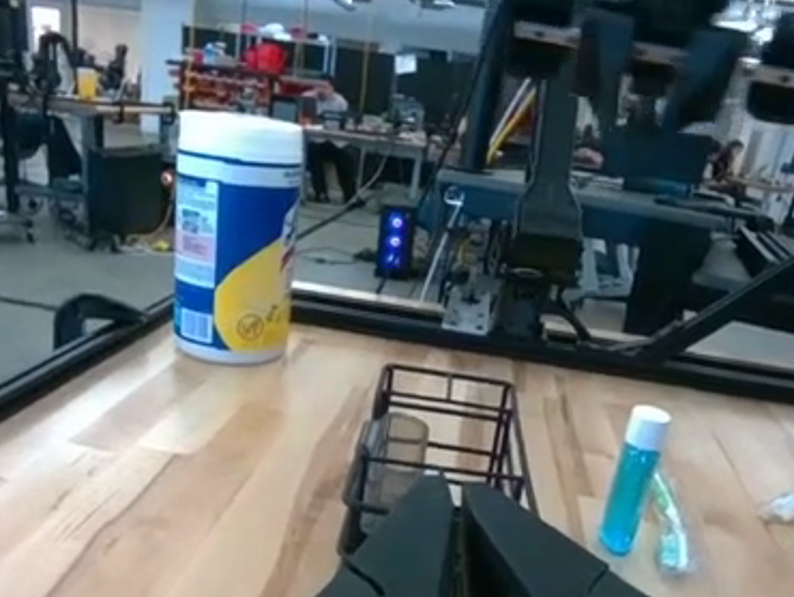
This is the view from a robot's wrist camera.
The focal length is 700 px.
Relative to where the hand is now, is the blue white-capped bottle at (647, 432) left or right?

Should be right.

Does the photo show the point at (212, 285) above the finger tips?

Yes.

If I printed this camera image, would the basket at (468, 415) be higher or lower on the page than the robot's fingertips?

In the camera image, the basket at (468, 415) appears higher than the robot's fingertips.

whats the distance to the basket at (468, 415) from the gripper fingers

I estimate 442 millimetres.

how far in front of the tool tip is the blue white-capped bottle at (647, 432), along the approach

Approx. 280 millimetres.

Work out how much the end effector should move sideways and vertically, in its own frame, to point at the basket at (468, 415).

To line the gripper up with the basket at (468, 415) in its own frame, it should move 49 millimetres right and 153 millimetres down.

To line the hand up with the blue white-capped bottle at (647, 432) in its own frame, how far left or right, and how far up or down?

The gripper should go 139 millimetres right and 110 millimetres down.

